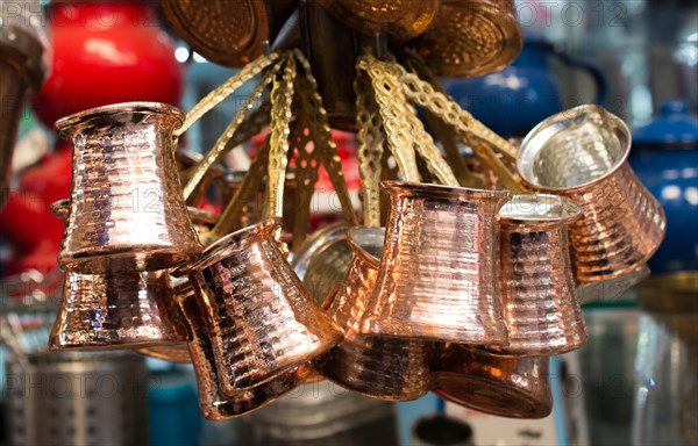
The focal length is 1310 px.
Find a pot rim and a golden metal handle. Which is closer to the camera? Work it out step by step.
Pot rim: at (116, 110), depth ≈ 68.4 cm
Golden metal handle: at (226, 90), depth ≈ 79.8 cm
Comparison: 68.4 < 79.8
Closer to the camera: pot rim
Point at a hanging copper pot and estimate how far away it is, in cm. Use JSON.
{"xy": [596, 188], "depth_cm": 75.7}
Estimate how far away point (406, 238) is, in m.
0.68
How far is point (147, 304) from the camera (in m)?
0.72
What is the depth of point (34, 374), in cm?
109.2
